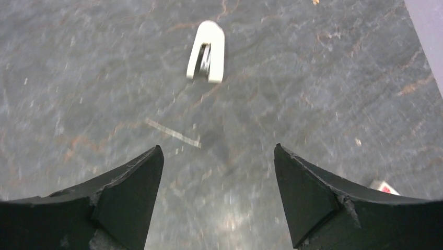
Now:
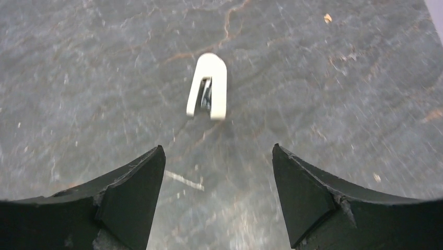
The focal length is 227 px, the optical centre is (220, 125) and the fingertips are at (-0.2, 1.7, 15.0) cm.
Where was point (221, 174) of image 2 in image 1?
[217, 133]
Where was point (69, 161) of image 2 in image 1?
[73, 116]
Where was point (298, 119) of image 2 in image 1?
[288, 87]
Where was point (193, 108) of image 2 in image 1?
[193, 71]
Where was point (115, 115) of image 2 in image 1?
[119, 76]
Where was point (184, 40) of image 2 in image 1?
[185, 12]
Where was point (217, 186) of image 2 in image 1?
[213, 144]
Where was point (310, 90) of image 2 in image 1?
[299, 63]
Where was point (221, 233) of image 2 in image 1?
[216, 187]
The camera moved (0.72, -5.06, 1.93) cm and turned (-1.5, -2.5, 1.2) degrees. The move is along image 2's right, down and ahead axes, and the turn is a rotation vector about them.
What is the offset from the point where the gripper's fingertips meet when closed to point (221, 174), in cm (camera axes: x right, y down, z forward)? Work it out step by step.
In image 1: (217, 133)
Lens distortion: small
With the camera's turn undone = (217, 133) rotated by (1.5, 2.5, -1.2) degrees = (227, 127)
Disparity in y = 127 − 174 = -47 px
Pixels from centre = 127 − 125 = 2 px
Depth = (focal length × move down − pixels from centre × move ahead) ÷ disparity = (227 × (-5.06) − 2 × 1.93) ÷ (-47) = (-1148.62 − 3.86) ÷ (-47) = -1152.48 ÷ (-47) = 24.5 cm
Right of the camera = (x − centre x) × depth ÷ focal length = (221 − 220) × 24.5 ÷ 227 = 0.1 cm
Down from the camera = (y − centre y) × depth ÷ focal length = (174 − 125) × 24.5 ÷ 227 = 5.3 cm
From the fingertips = (right, down, depth) − fingertips = (0.1, 5.3, 24.5) − (-0.2, 1.7, 15.0) = (0.3, 3.6, 9.5) cm
Is that point where the fingertips would close? no
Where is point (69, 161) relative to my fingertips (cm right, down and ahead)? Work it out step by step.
In image 1: (73, 116)
Lens distortion: small
With the camera's turn undone = (73, 116) rotated by (1.5, 2.5, -1.2) degrees = (86, 113)
Disparity in y = 113 − 161 = -48 px
Pixels from centre = 113 − 125 = -12 px
Depth = (focal length × move down − pixels from centre × move ahead) ÷ disparity = (227 × (-5.06) − (-12) × 1.93) ÷ (-48) = (-1148.62 − (-23.16)) ÷ (-48) = -1125.46 ÷ (-48) = 23.4 cm
Right of the camera ≈ -15.8 cm
Down from the camera ≈ 3.7 cm
From the fingertips = (right, down, depth) − fingertips = (-15.8, 3.7, 23.4) − (-0.2, 1.7, 15.0) = (-15.6, 2.0, 8.4) cm
Is that point where the fingertips would close? no
